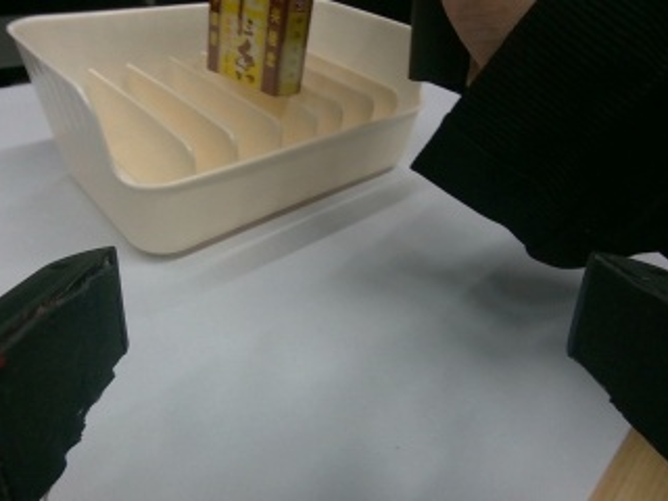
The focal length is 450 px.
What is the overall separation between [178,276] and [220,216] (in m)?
0.039

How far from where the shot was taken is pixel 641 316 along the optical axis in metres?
0.075

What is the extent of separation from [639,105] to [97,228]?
0.845ft

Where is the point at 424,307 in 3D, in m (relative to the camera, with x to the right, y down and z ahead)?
(0.047, 0.030, 0.239)

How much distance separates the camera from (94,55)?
0.887 ft

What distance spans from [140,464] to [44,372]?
0.118 metres

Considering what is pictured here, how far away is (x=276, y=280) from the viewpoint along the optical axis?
0.785 ft

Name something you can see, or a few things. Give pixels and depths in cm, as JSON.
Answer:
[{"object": "box", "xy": [259, 40], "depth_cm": 25.0}, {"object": "tray", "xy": [207, 203], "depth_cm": 22.7}, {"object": "dark sleeve", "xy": [612, 126], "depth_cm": 15.4}]

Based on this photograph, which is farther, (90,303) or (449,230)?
(449,230)

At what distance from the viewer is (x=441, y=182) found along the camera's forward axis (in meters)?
0.185

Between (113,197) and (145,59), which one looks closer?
(113,197)

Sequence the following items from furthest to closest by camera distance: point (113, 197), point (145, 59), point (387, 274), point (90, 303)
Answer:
point (145, 59), point (387, 274), point (113, 197), point (90, 303)

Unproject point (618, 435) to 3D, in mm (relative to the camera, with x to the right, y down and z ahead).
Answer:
(118, 77, 195)

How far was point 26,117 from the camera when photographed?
1.132ft

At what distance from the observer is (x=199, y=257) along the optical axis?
24.4cm

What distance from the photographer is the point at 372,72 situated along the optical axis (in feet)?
1.130

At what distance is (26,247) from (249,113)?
142 millimetres

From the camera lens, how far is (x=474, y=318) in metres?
0.237
